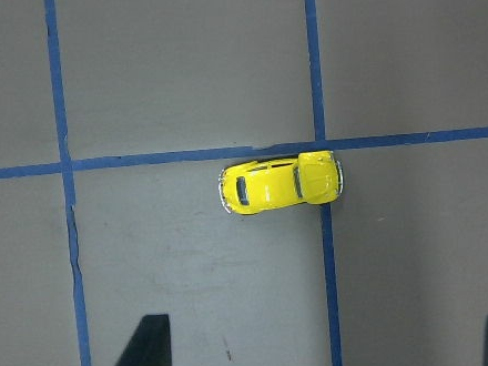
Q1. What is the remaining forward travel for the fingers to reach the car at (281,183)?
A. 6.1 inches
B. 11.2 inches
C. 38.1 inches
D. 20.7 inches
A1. B. 11.2 inches

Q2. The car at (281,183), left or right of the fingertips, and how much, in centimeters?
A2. 1.5 centimeters left

